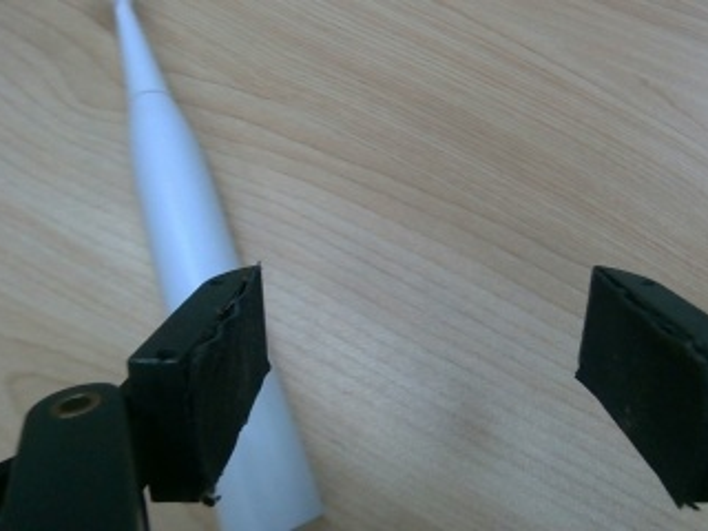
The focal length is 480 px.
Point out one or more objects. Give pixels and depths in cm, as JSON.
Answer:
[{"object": "toothbrush", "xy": [186, 233], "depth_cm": 15.6}]

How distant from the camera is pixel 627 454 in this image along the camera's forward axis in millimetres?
141

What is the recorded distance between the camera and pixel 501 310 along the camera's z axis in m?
0.160

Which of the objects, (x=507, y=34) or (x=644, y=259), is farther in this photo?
(x=507, y=34)

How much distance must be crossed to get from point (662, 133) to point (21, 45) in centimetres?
26.8

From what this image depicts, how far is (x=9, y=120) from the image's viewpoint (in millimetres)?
191

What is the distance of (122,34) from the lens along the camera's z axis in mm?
190

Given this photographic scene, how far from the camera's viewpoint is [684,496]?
0.221 ft

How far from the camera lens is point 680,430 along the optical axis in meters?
0.068

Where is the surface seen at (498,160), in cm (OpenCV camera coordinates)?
(5.7, -4.1, 18.4)

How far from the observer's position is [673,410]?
0.069 meters

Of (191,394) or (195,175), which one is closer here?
(191,394)

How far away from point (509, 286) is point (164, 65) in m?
0.164

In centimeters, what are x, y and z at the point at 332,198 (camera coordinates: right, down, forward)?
(-0.7, -2.5, 17.7)

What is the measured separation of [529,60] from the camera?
20.5 cm

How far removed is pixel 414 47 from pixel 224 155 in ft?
0.312

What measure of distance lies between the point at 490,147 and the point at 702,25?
0.133 m

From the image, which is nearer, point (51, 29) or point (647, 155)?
point (647, 155)
